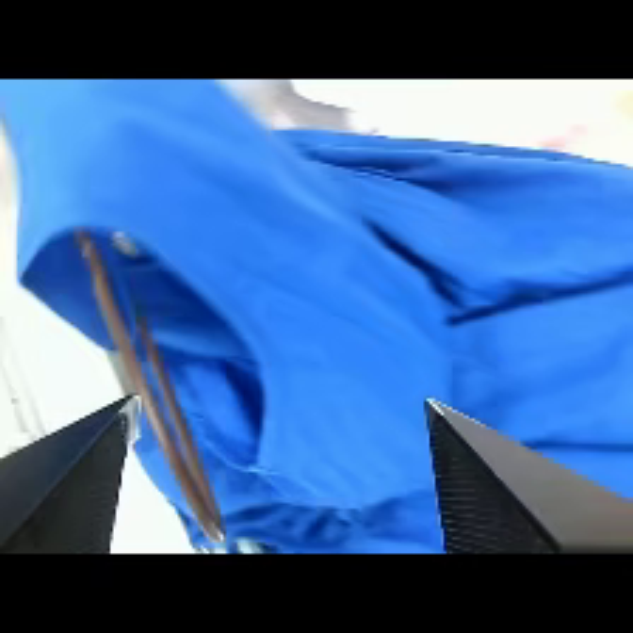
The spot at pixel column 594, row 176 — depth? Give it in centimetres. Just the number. 39.7
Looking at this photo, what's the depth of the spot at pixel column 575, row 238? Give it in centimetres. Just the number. 39.9
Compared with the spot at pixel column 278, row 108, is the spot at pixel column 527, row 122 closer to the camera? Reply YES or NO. YES
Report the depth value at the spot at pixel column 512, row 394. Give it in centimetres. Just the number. 40.5
